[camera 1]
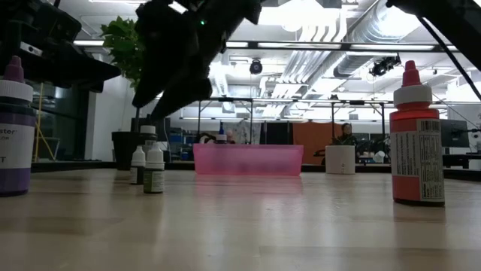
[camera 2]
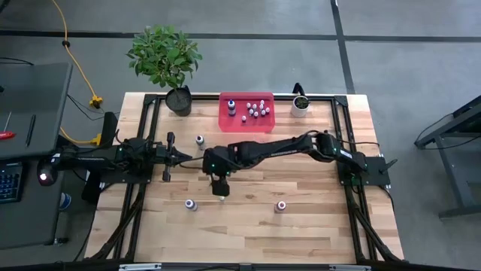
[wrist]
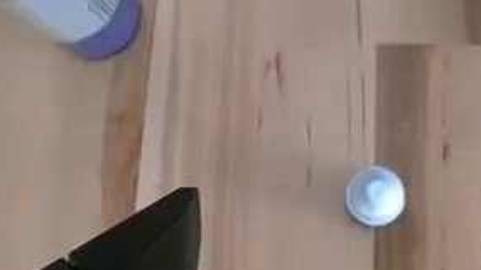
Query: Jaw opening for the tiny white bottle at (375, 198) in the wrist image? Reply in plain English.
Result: About 18 mm, judging by the image.
